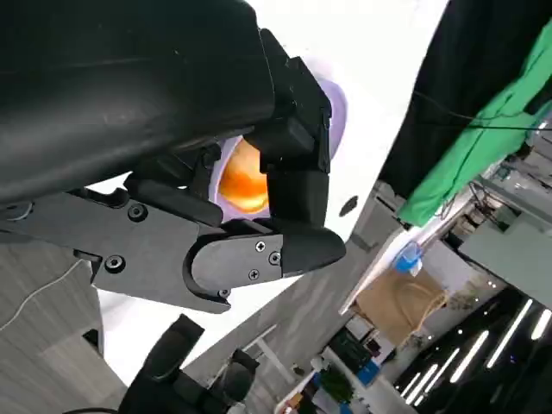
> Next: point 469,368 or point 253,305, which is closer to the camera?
point 253,305
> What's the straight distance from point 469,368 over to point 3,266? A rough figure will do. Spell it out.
five hundred nineteen centimetres
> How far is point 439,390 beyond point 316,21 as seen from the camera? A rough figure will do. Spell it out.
four hundred twenty-two centimetres
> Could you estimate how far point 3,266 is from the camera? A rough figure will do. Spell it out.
ninety-six centimetres
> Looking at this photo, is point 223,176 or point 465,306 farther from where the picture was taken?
point 465,306
